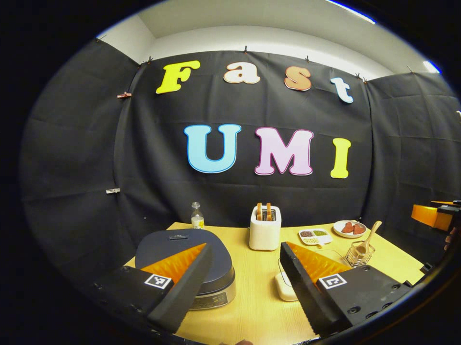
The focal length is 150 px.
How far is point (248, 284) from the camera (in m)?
0.368
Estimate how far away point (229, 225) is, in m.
0.847
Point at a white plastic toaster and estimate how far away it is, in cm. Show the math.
Location: (265, 232)
Edge pixels: (249, 227), (280, 228)
Apparent span = √((280 - 249)² + (228 - 227)²) = 31 px
Real span ≈ 11.9 cm
Depth = focal length × real span / apparent span = 150 × 11.9 / 31 = 57.6 cm
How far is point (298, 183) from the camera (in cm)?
83.6
